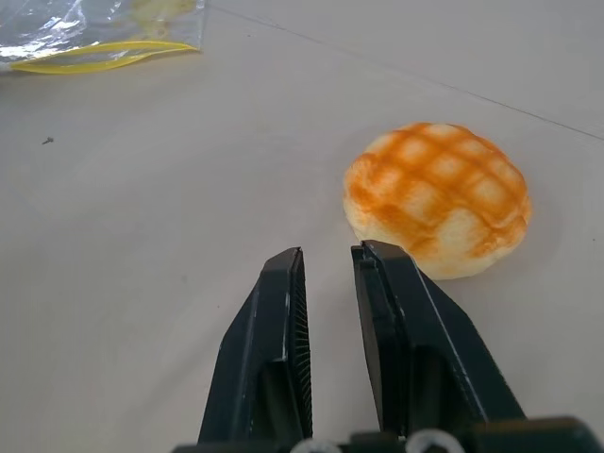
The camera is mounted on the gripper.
- Camera-to-pixel (125, 318) range? Roughly is fine.
- Around 0.17 m.
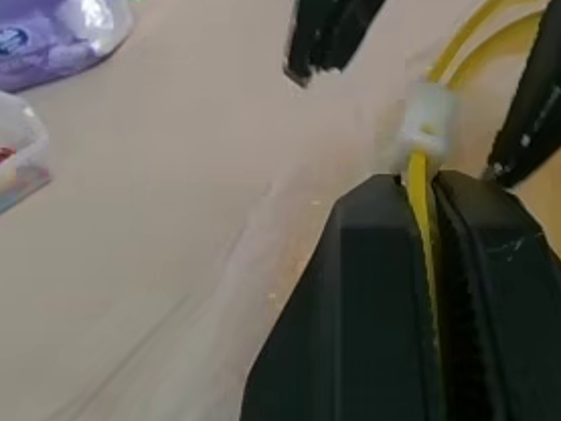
- Camera-to-pixel (116, 61) range? Roughly is fine.
- Around 0.66 m.
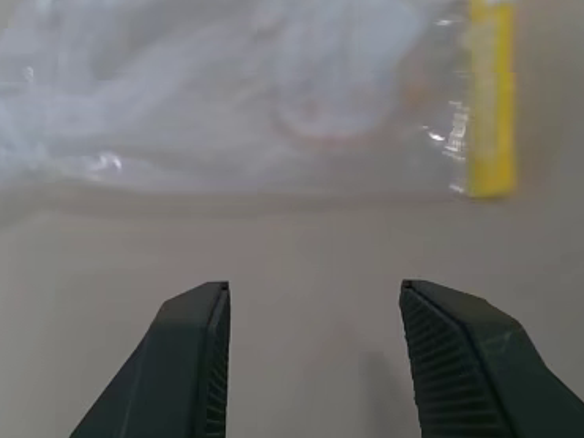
- Camera-to-pixel (311, 96) range? Roughly is fine.
- Around 0.16 m.
